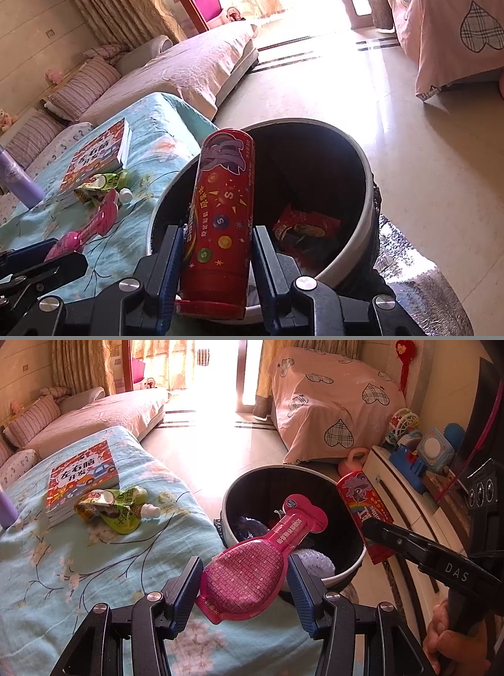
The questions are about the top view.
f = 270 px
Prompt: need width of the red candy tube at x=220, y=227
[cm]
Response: 2.7 cm

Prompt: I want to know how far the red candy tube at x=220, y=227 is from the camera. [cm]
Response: 11.0 cm

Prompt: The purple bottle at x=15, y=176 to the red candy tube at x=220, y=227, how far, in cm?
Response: 64.2 cm

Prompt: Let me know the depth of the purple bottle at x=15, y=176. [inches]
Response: 20.9 in

